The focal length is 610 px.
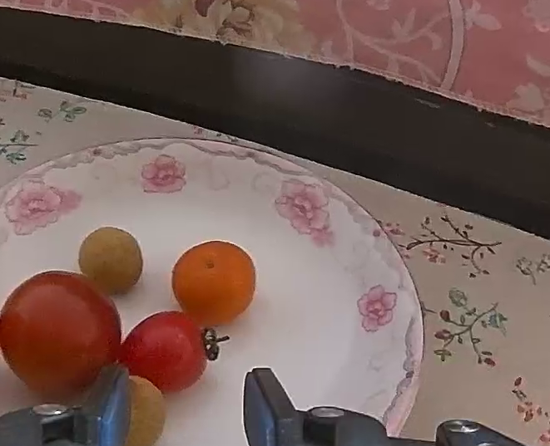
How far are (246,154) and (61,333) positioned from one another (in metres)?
0.125

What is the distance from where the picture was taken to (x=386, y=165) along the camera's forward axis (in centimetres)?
32.1

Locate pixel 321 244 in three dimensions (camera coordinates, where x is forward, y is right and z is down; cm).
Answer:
(26.2, 2.0, 0.9)

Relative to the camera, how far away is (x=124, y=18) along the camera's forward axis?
32.3cm

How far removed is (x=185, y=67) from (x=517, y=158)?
181 millimetres

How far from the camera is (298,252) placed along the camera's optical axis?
26.5 centimetres

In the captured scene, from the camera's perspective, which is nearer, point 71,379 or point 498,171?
point 71,379

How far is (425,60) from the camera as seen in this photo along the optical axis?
28.7cm

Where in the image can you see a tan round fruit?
(144, 414)

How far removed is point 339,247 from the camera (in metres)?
0.258

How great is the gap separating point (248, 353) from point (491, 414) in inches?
3.95

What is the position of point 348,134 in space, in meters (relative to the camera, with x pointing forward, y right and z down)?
(0.319, 0.038, -0.045)

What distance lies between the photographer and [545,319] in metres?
0.264

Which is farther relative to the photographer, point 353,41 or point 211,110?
point 211,110

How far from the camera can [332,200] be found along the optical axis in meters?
0.264

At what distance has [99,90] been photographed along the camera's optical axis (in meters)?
0.357

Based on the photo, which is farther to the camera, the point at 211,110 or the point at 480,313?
the point at 211,110

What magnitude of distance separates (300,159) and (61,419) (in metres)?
0.243
